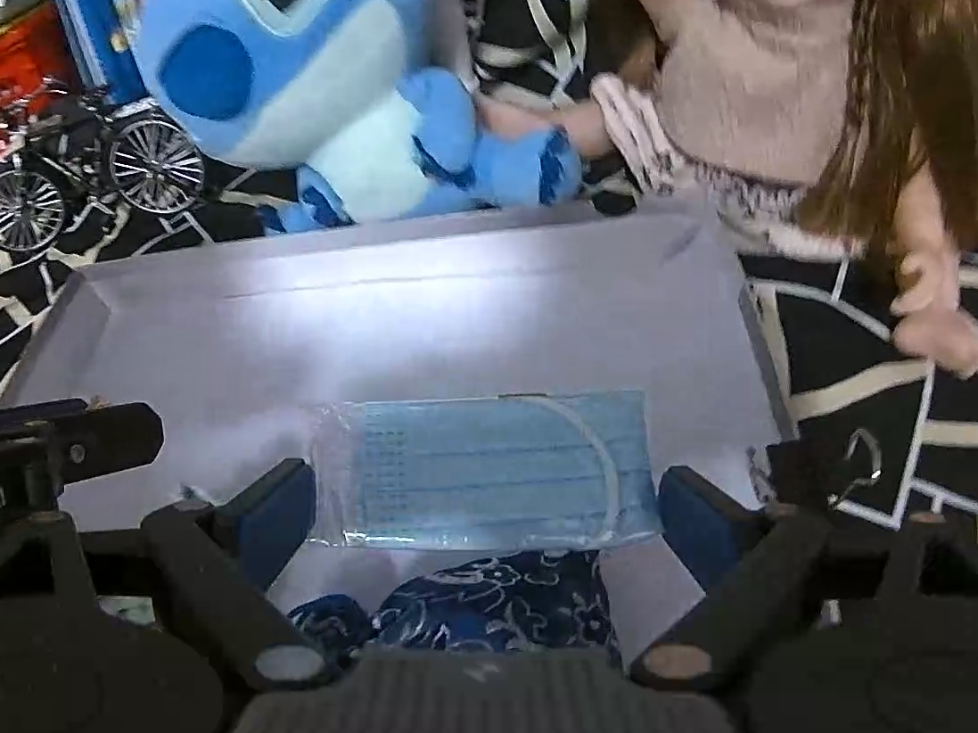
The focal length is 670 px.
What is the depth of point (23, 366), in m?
0.248
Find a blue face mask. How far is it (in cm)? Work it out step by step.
Pixel: (496, 474)
Edges: (351, 479), (650, 468)
Size in pixels = sqrt((650 - 351)^2 + (479 - 468)^2) = 299 px
Physical size ≈ 7.0 cm
Distance from the camera = focal length * physical size / size in pixels = 670 * 7.0 / 299 = 15.7 cm
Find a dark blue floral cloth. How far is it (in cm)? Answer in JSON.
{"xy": [536, 599], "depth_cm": 16.3}
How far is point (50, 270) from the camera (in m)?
0.356
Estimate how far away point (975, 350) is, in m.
0.205
